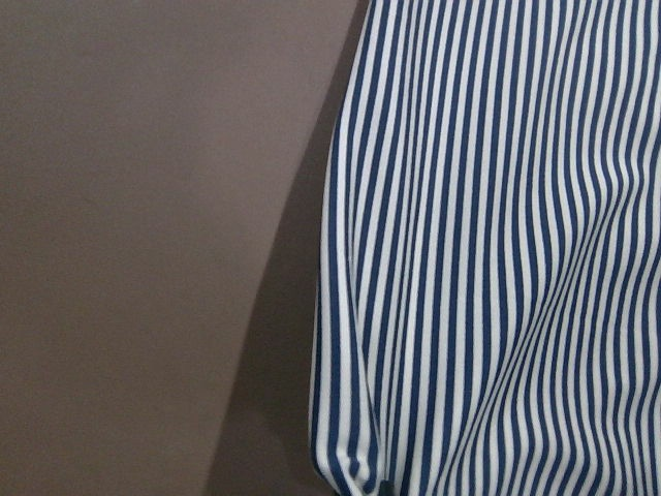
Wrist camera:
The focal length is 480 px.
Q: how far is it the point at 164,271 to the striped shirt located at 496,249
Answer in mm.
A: 149
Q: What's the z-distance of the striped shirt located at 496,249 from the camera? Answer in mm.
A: 221
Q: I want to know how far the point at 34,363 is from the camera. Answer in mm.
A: 201
